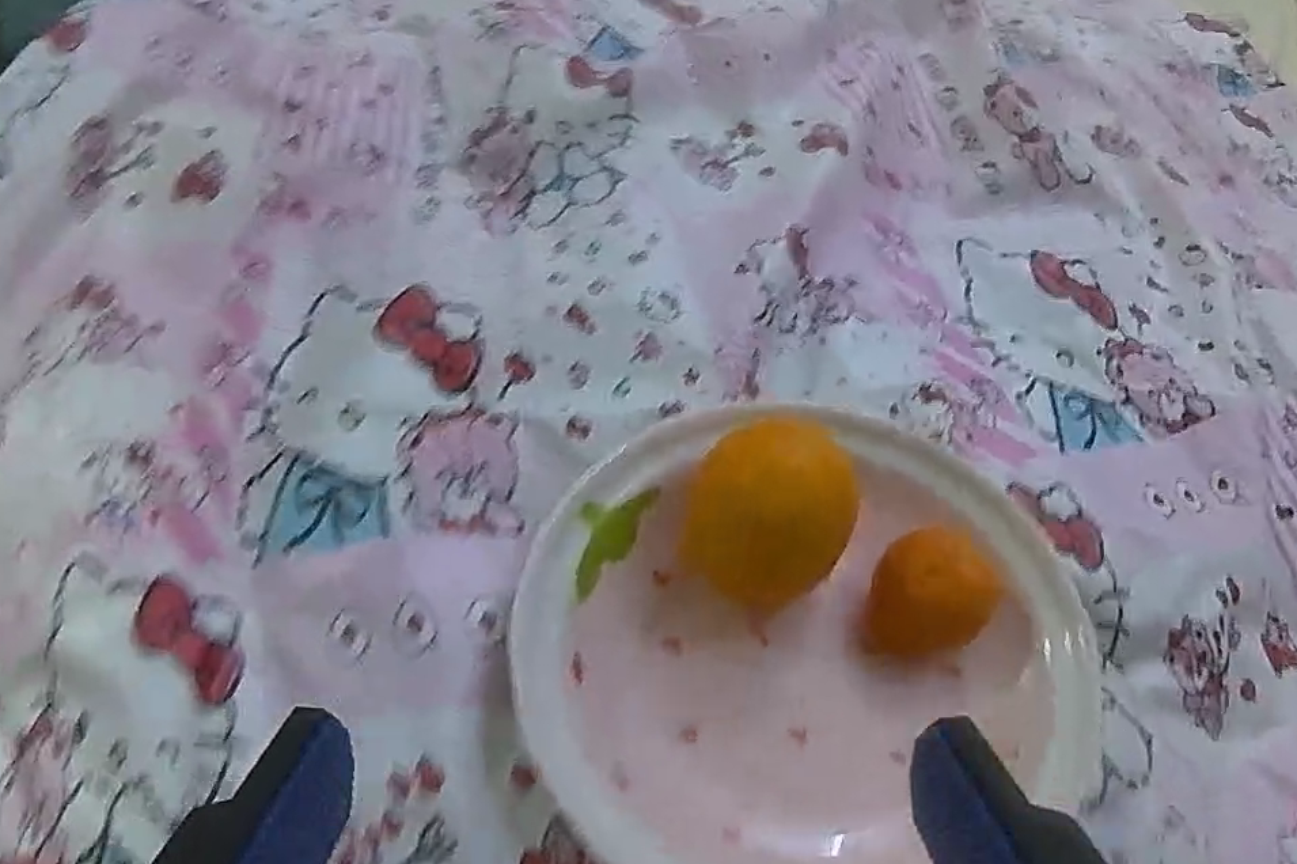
> From the camera's point of view, does the plate at column 725, row 756 need to move closer or farther to get to the cartoon-print cloth at column 431, row 178?
1. farther
2. closer
1
> So in this shot, is the cartoon-print cloth at column 431, row 178 right or left of the plate at column 725, row 756?
1. left
2. right
1
> Which direction in the image, down or up, should the cartoon-print cloth at column 431, row 178 be moved toward the large orange at column 770, row 504?
1. up
2. down
2
